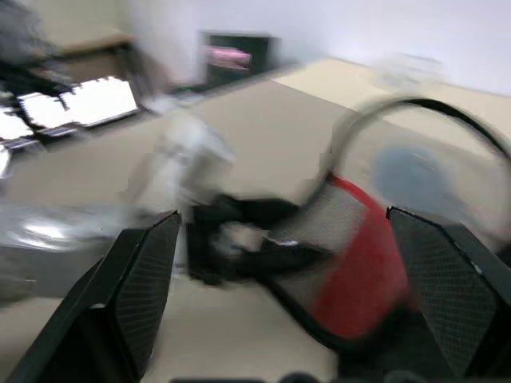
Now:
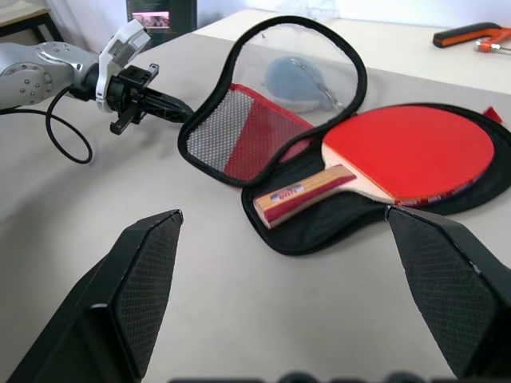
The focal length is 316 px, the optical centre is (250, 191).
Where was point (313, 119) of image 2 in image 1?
hidden
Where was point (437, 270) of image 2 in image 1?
on the gripper
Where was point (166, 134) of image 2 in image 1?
hidden
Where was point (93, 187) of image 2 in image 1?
hidden
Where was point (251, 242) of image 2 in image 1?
out of view
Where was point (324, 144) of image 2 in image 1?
hidden
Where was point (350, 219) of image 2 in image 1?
out of view
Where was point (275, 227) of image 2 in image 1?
out of view
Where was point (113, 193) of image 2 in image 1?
hidden
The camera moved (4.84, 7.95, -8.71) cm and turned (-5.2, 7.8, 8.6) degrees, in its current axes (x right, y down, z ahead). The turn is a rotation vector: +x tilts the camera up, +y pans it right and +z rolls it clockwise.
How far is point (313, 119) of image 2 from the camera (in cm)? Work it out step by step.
Match in image 1: hidden, so can't triangulate
Depth ≈ 39.1 cm
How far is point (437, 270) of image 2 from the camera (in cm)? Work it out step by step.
Match in image 1: it moves with the camera, so can't triangulate
Depth ≈ 7.7 cm
